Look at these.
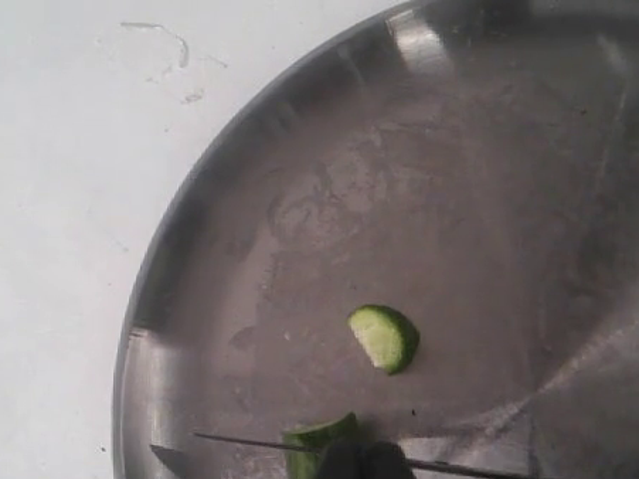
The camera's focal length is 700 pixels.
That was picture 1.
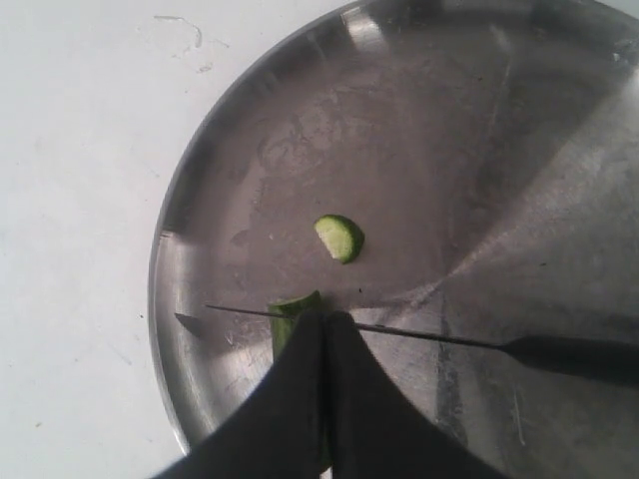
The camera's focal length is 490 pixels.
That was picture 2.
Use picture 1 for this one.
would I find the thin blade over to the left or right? right
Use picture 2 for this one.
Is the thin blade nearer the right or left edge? right
